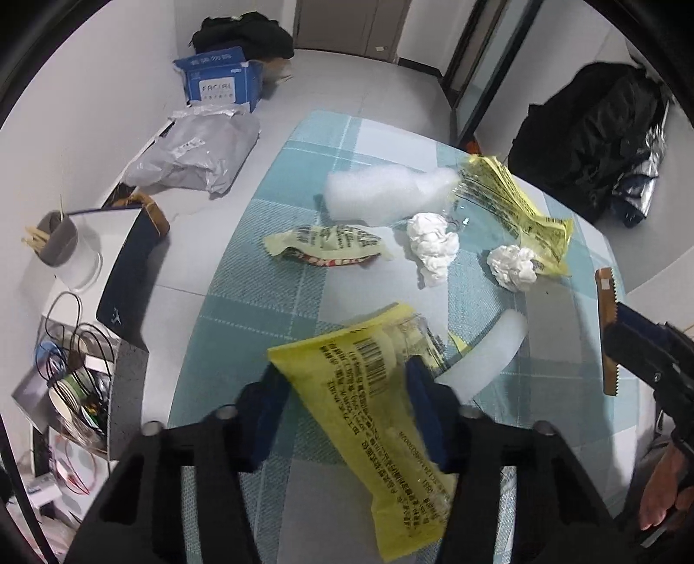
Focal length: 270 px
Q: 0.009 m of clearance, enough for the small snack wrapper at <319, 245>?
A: No
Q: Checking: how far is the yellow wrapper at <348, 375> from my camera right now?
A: 0.111 m from the camera.
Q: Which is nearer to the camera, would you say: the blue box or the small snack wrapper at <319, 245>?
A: The small snack wrapper.
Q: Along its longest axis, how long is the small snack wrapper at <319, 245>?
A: 0.067 m end to end.
